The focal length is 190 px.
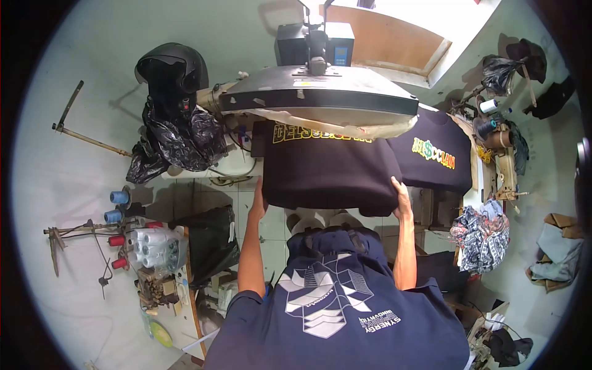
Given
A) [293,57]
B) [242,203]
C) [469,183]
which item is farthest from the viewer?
[242,203]

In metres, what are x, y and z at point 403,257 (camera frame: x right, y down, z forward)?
(0.291, 0.206, 0.458)

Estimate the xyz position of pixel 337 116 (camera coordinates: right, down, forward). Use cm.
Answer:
(6.9, -13.4, 34.8)

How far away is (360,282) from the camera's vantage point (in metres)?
0.35

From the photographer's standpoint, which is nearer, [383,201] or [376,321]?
[376,321]

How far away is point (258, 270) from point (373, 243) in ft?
1.10

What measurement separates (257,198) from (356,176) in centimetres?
32.7

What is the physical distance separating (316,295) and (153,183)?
1360 mm

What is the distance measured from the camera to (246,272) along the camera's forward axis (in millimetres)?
435

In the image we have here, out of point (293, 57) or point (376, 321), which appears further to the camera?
point (293, 57)

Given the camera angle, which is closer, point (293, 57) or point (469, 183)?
point (293, 57)

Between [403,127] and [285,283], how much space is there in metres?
0.39

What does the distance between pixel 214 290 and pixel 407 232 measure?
172.1cm

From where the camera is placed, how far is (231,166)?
31.65 inches

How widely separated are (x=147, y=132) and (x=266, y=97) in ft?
1.83

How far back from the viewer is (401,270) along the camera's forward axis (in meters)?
0.44

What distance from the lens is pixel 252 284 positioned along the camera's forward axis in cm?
40.3

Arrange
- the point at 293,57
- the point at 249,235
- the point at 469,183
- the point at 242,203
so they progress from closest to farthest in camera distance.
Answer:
the point at 249,235, the point at 293,57, the point at 469,183, the point at 242,203

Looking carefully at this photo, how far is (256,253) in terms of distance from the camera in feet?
1.63

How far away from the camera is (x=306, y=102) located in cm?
30.6

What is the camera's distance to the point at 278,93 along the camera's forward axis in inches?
11.80

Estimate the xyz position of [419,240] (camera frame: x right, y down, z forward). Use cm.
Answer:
(106.6, 50.3, 142.3)

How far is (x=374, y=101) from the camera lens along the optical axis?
0.958 ft
